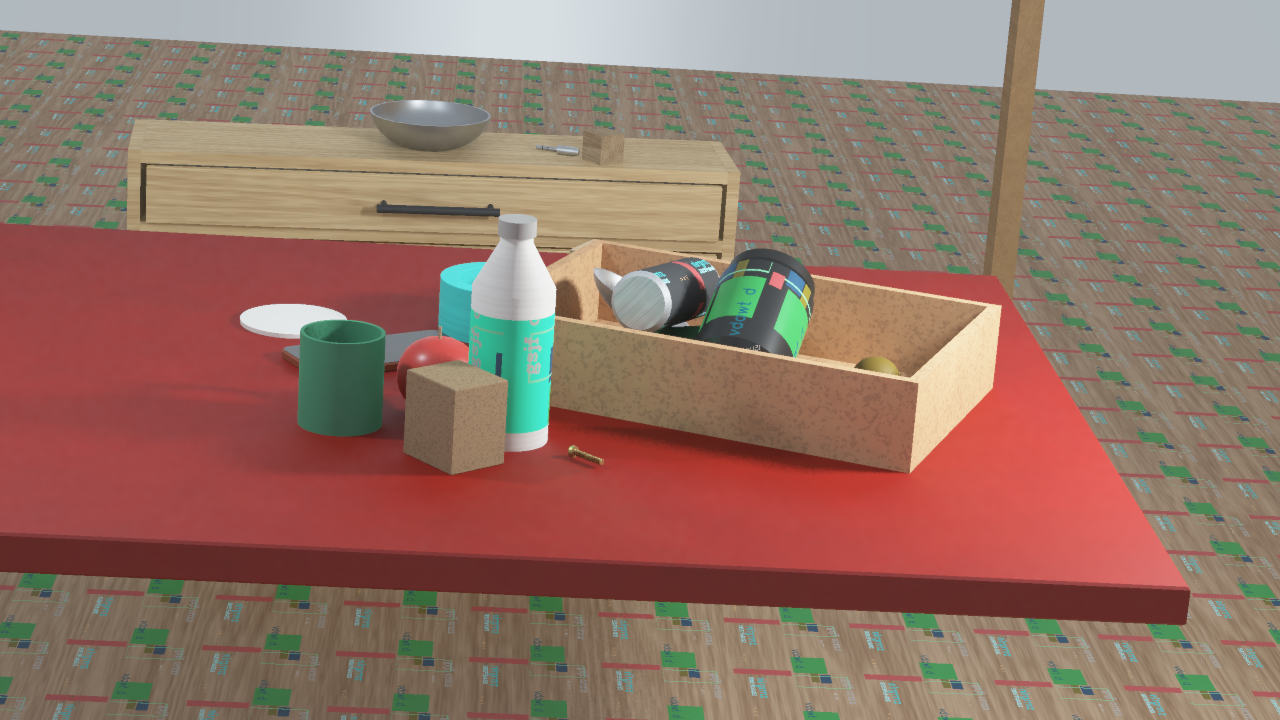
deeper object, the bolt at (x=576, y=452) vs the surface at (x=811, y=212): the surface at (x=811, y=212)
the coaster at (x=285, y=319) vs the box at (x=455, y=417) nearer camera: the box
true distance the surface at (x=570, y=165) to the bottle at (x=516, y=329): 1.5 m
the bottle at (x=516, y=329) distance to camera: 2.1 m
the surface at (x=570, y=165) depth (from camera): 3.7 m
